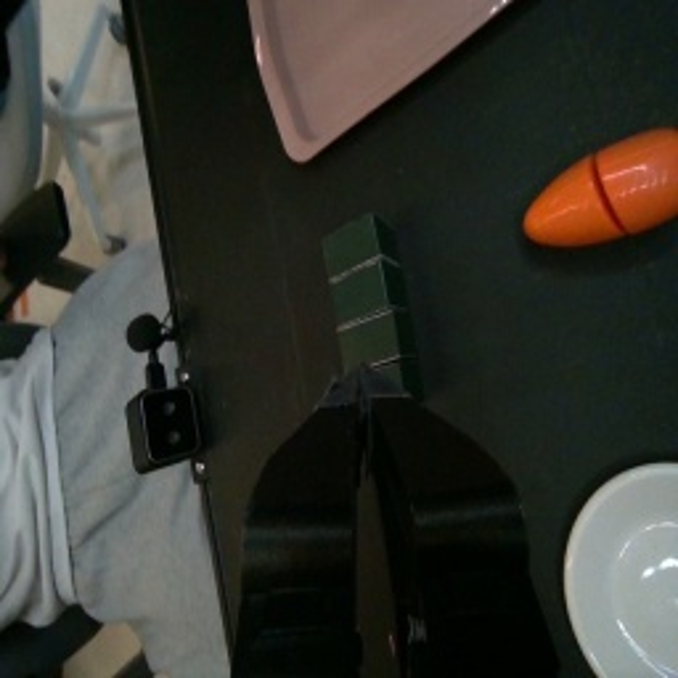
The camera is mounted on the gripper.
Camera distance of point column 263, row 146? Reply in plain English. Depth: 34.0cm.
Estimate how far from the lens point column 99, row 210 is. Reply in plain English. The depth is 133.3cm.
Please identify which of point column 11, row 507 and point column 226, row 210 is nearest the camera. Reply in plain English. It looks like point column 226, row 210 is nearer.
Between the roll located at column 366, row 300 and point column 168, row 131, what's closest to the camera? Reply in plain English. The roll located at column 366, row 300, I think.
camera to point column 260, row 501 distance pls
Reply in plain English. It's about 7.5cm away.
